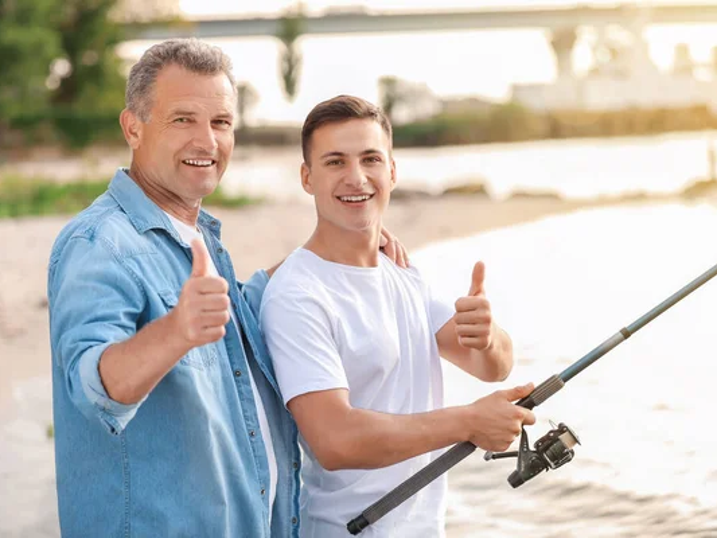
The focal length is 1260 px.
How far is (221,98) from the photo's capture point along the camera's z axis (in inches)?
115

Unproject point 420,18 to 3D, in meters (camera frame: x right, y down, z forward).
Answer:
(3.23, -13.11, 65.92)

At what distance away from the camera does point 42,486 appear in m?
7.15

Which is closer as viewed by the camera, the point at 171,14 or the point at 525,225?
the point at 525,225

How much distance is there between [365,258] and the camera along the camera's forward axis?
3.03 metres

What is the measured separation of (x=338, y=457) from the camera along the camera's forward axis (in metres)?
2.76

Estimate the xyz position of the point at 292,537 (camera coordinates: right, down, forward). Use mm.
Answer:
(-156, 634, 2984)

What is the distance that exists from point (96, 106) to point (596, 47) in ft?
122

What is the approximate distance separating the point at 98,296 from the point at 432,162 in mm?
45375

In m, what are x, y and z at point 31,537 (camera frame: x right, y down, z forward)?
(-1.60, 1.31, 6.17)

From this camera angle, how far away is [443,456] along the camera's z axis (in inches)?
115

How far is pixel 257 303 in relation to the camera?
3.09 m

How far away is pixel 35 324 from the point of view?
40.6 feet

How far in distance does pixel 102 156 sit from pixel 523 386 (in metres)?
31.6

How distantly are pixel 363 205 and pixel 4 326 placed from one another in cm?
984

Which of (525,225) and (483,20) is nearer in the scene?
(525,225)

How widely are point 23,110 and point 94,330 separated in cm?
3276

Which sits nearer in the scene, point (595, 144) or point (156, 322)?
point (156, 322)

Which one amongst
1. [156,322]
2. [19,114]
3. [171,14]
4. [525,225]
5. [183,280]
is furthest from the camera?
[171,14]

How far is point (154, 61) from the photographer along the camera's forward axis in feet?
9.42

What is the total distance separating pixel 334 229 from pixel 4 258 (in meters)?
13.7

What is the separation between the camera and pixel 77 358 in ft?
8.10

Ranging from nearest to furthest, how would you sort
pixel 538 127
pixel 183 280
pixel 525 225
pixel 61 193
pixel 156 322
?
pixel 156 322 → pixel 183 280 → pixel 61 193 → pixel 525 225 → pixel 538 127
